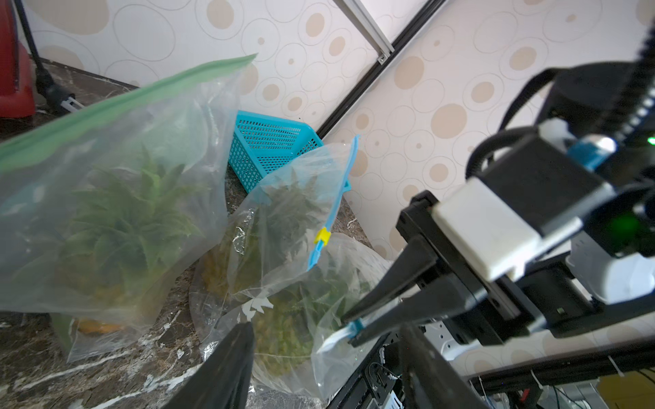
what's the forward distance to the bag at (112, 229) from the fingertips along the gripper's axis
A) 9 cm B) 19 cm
A)
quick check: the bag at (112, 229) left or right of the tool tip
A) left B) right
A)
